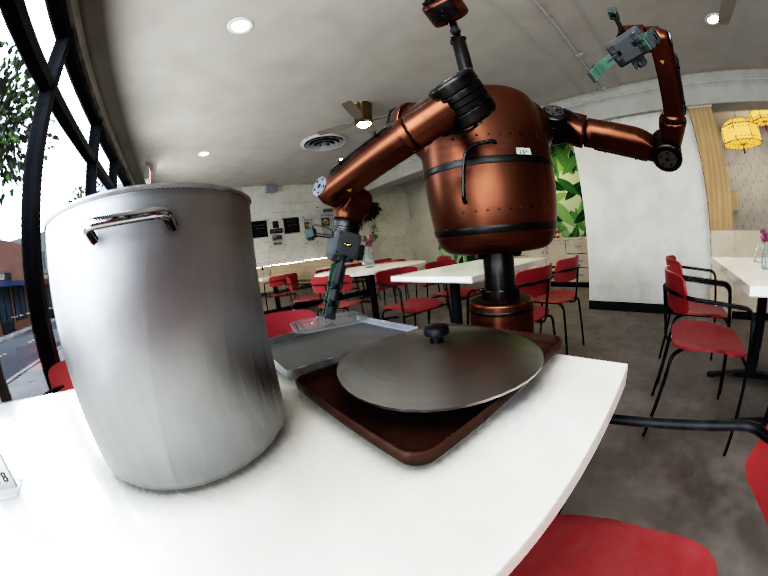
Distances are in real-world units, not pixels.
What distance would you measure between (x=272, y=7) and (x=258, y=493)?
2.271 metres

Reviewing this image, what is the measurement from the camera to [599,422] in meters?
0.258

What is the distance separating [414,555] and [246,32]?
2.490 m

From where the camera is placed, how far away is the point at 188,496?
21.0 centimetres

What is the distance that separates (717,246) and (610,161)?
1574 mm

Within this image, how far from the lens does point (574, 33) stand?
1.477 meters

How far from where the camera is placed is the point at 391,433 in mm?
322

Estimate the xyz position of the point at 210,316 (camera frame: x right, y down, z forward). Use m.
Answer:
(-0.164, 0.027, 0.254)

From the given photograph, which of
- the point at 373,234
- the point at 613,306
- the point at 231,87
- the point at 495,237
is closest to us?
the point at 495,237

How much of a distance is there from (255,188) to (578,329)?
19.656 feet

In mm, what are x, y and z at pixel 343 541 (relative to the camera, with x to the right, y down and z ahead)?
(-31, 196, 175)

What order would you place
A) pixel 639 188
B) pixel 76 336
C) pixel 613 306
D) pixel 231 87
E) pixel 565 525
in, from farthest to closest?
pixel 613 306, pixel 639 188, pixel 231 87, pixel 565 525, pixel 76 336

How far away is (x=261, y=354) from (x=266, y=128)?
11.959ft

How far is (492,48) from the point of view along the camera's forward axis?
6.241 ft

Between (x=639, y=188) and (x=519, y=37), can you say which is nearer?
(x=519, y=37)

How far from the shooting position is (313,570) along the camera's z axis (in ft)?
0.477

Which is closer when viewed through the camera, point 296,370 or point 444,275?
point 296,370

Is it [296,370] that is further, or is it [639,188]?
[639,188]

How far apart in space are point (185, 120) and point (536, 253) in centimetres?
562.1

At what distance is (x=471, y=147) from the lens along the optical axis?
0.664m

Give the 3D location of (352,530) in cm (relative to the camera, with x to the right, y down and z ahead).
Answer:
(-2.5, 19.3, 18.7)

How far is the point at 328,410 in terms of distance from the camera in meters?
0.378

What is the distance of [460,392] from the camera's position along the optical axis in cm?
33.6
